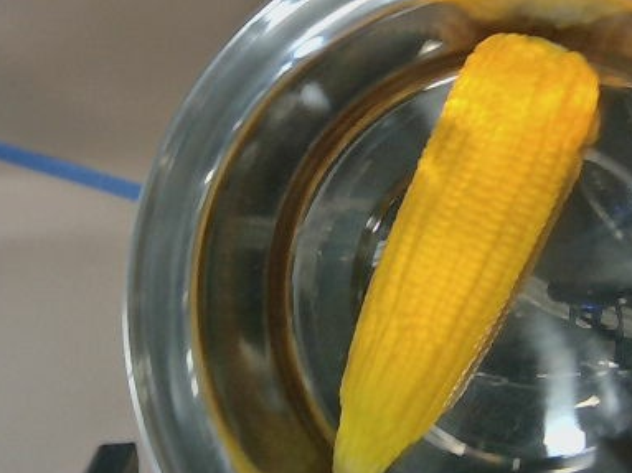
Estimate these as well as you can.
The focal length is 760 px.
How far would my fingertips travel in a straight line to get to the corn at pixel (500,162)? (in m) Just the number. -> 0.128
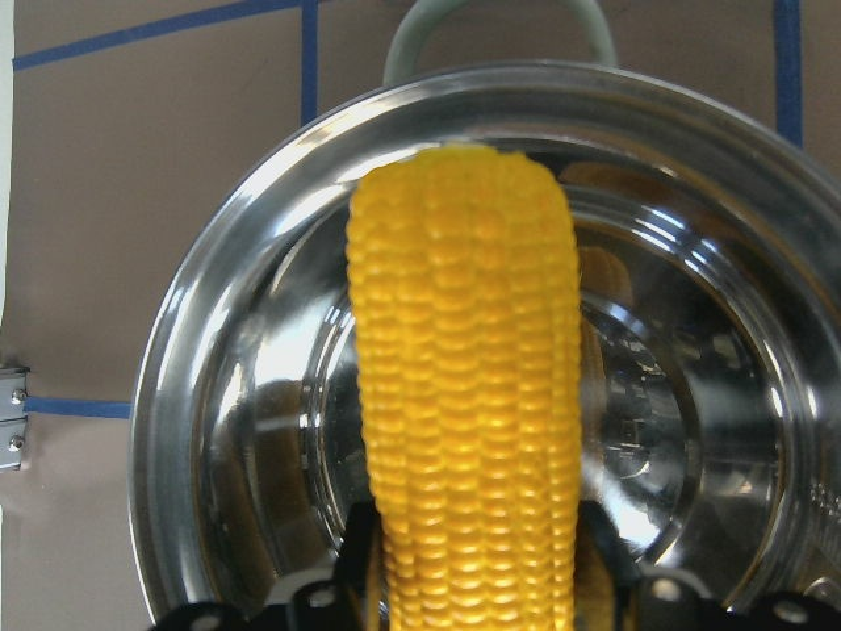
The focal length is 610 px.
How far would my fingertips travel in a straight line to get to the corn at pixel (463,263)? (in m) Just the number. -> 0.077
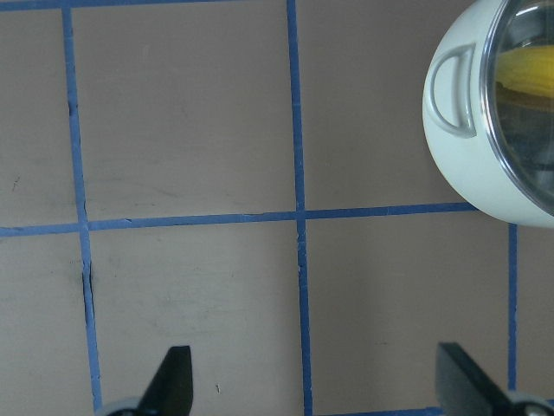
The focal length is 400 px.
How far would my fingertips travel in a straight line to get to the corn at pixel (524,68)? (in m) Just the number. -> 0.338
